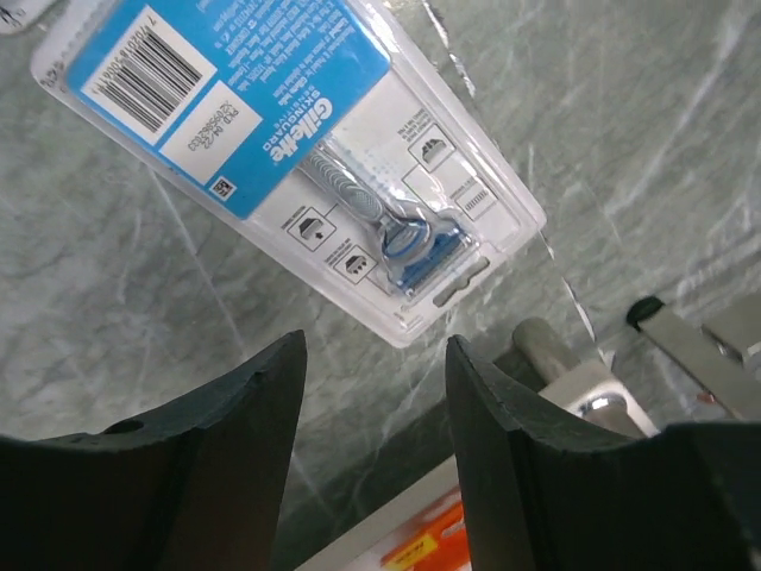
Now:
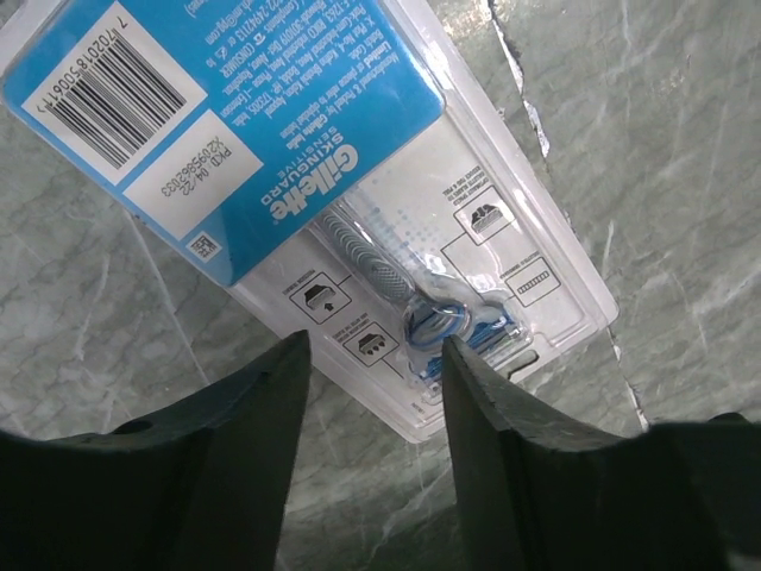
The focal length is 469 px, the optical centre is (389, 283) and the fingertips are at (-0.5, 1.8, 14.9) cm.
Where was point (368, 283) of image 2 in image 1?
[350, 207]
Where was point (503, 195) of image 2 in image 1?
[444, 130]
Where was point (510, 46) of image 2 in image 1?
[435, 13]
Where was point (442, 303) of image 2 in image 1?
[408, 219]
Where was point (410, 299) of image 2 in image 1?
[383, 218]
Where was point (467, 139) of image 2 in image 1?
[412, 88]
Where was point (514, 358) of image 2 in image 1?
[470, 264]
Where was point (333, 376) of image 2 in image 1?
[328, 294]
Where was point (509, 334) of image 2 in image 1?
[462, 241]
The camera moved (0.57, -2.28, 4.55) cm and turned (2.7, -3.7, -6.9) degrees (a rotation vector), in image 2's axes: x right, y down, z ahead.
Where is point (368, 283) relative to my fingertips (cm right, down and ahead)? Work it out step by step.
In image 1: (350, 207)
Lens distortion: small
Without the rotation = (350, 207) rotated by (-2.7, 3.7, 6.9) degrees = (388, 227)
Shift in y = 227 - 283 = -56 px
Pixels from centre = 227 - 283 = -56 px
Depth = (focal length * move down - pixels from centre * move ahead) / shift = (469 * (-2.28) - (-56) * 4.55) / (-56) = (-1069.32 - (-254.8)) / (-56) = -814.52 / (-56) = 14.5 cm
Right of the camera = (x - centre x) * depth / focal length = (368 - 389) * 14.5 / 469 = -0.6 cm
Down from the camera = (y - centre y) * depth / focal length = (283 - 283) * 14.5 / 469 = 0.0 cm
From the fingertips = (right, down, depth) - fingertips = (-0.6, 0.0, 14.5) - (-0.5, 1.8, 14.9) = (-0.1, -1.8, -0.4) cm
Is that point where the fingertips would close? maybe
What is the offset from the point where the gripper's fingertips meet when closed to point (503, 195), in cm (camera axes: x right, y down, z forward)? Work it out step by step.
In image 1: (444, 130)
Lens distortion: small
Without the rotation = (444, 130) rotated by (-2.7, 3.7, 6.9) degrees = (491, 162)
Shift in y = 162 - 195 = -33 px
Pixels from centre = 162 - 283 = -121 px
Depth = (focal length * move down - pixels from centre * move ahead) / shift = (469 * (-2.28) - (-121) * 4.55) / (-33) = (-1069.32 - (-550.55)) / (-33) = -518.77 / (-33) = 15.7 cm
Right of the camera = (x - centre x) * depth / focal length = (503 - 389) * 15.7 / 469 = 3.8 cm
Down from the camera = (y - centre y) * depth / focal length = (195 - 283) * 15.7 / 469 = -2.9 cm
From the fingertips = (right, down, depth) - fingertips = (3.8, -2.9, 15.7) - (-0.5, 1.8, 14.9) = (4.3, -4.7, 0.8) cm
Is that point where the fingertips would close? no
